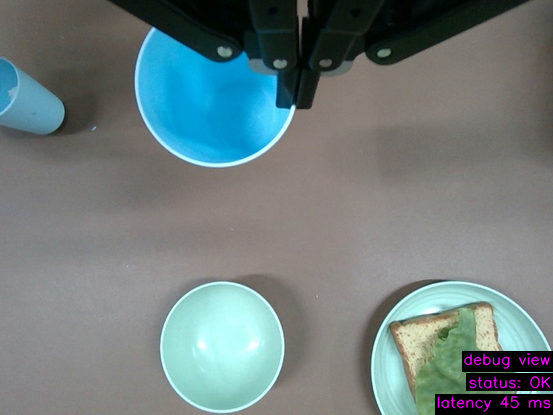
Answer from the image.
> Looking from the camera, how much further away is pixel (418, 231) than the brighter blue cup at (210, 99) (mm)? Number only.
207
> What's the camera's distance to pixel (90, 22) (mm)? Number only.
497
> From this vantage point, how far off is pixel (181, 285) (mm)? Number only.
425
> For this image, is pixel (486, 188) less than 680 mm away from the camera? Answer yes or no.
Yes.
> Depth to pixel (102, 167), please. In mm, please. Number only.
458
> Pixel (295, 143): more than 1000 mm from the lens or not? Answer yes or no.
No.
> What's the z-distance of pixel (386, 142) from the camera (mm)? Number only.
439
